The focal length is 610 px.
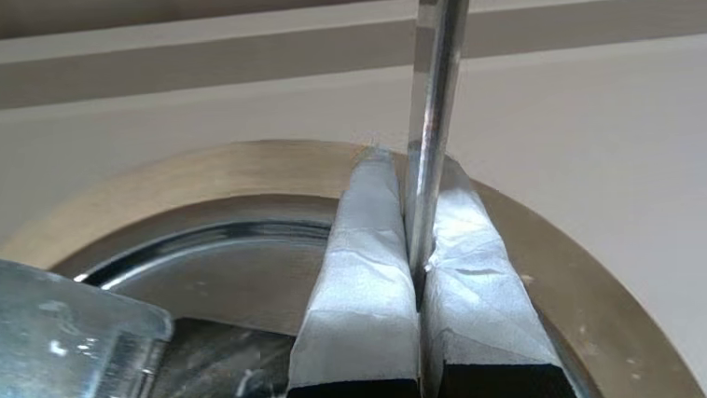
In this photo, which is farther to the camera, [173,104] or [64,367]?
[173,104]

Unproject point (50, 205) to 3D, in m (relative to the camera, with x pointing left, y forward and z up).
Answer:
(0.125, 0.247, -0.003)

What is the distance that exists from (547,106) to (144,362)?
7.91 inches

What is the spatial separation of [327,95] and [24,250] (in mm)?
139

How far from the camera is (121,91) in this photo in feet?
0.894

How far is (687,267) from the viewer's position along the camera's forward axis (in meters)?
0.230

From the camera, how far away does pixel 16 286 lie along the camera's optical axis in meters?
0.162

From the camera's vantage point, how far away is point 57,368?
155mm

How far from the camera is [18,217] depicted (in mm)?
245

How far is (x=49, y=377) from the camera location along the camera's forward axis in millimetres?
153

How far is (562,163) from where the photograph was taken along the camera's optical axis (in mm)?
256

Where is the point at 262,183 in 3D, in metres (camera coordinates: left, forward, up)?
(0.037, 0.242, 0.006)

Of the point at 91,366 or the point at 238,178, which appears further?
the point at 238,178

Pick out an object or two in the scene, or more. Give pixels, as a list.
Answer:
- dark bowl (201, 392)
- thin hook-tipped ladle handle (438, 48)

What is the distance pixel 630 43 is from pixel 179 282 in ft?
0.772

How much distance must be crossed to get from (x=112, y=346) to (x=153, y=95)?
145mm

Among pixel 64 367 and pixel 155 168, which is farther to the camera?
pixel 155 168

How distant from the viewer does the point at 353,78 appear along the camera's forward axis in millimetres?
282
